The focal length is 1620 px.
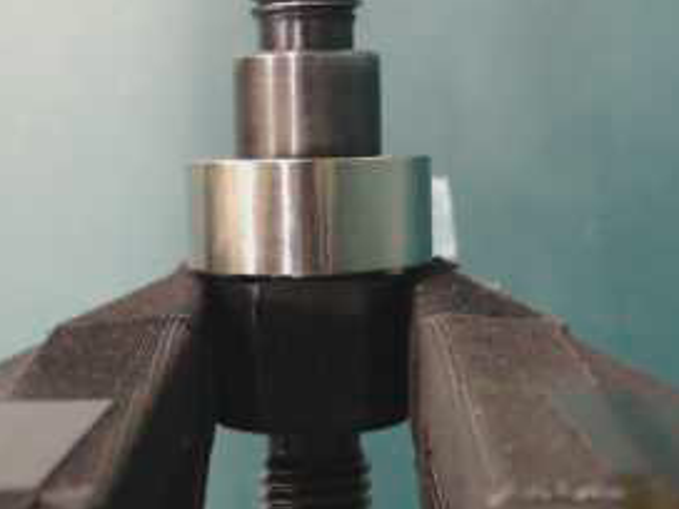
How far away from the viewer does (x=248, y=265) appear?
0.470 ft

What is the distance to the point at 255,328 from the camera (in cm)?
14.3

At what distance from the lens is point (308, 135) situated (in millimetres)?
146

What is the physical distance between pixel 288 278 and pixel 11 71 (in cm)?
13.0

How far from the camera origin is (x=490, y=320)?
4.94 inches

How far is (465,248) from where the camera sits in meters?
0.24

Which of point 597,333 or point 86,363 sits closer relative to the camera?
point 86,363

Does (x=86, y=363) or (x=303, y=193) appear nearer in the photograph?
(x=86, y=363)

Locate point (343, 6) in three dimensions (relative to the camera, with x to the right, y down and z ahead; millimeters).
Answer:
(0, -23, 150)

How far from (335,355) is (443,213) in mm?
104

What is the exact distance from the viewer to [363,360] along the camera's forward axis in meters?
0.14

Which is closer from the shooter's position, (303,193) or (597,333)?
(303,193)

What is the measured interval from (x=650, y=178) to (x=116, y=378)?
0.500 feet

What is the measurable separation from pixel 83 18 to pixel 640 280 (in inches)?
3.87

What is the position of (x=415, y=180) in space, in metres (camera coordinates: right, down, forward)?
(0.007, -0.007, 0.148)

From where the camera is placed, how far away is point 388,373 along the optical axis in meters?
0.14

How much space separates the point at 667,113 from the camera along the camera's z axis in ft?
0.82

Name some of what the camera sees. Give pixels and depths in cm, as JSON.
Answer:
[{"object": "washer", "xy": [305, 213], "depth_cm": 14.2}]
